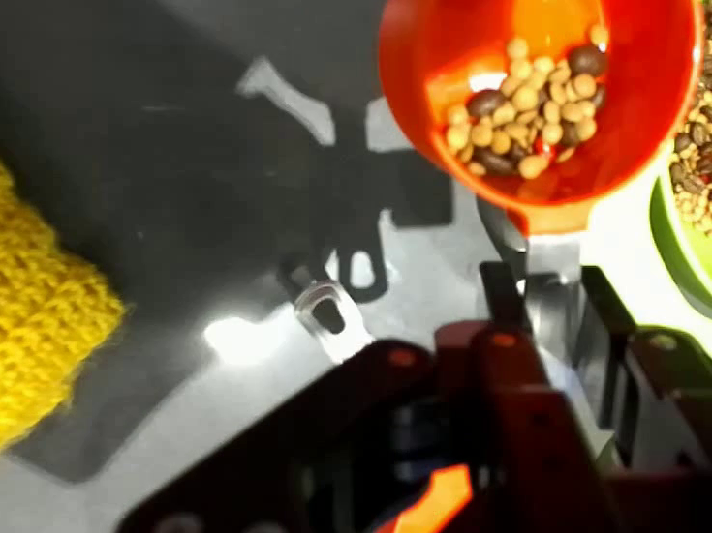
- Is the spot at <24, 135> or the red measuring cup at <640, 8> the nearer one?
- The red measuring cup at <640, 8> is in front.
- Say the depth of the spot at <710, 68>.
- Roughly 29.9 cm from the viewpoint.
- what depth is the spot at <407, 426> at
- It's roughly 11.7 cm from the lens.
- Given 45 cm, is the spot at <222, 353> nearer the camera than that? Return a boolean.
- true
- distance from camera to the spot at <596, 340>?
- It's roughly 14.9 cm from the lens.
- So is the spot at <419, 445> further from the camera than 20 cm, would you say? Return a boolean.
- false
